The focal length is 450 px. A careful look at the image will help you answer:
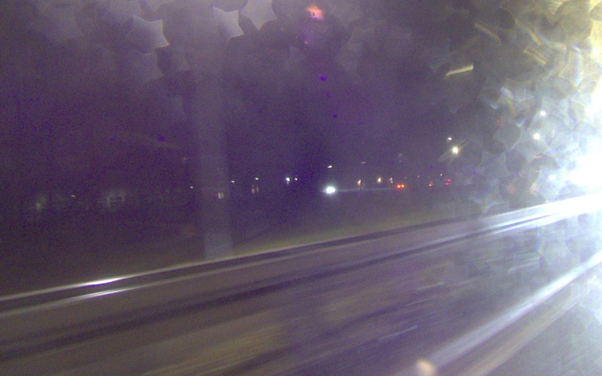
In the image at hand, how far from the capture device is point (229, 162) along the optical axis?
215ft

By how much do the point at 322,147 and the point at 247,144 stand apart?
1472 cm

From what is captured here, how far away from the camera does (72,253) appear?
27.0 meters

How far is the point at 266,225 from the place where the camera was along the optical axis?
979 inches

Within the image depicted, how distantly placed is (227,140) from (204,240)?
40538 millimetres

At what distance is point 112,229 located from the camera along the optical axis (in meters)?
42.6

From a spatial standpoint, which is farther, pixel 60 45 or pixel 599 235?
pixel 60 45

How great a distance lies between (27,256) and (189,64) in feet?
189

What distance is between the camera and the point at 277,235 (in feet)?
56.7

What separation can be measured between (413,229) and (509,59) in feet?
83.8

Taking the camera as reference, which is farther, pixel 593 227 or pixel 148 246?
pixel 148 246

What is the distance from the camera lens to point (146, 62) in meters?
69.1

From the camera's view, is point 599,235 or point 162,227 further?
point 162,227

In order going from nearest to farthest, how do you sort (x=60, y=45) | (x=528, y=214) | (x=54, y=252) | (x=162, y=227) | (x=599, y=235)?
1. (x=528, y=214)
2. (x=599, y=235)
3. (x=54, y=252)
4. (x=162, y=227)
5. (x=60, y=45)

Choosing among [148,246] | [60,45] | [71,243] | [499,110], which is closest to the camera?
[148,246]

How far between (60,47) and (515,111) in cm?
5936

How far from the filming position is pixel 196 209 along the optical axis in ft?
203

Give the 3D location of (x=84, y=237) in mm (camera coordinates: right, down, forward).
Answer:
(-16479, 3539, 36996)

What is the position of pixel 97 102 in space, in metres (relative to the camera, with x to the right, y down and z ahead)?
(-19.34, -7.94, 45.08)

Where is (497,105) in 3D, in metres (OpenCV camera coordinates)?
(14.13, -5.67, 30.93)

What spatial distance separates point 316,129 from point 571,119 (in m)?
43.3

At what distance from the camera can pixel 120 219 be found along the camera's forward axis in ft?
161

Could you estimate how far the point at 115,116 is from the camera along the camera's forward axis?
4562cm
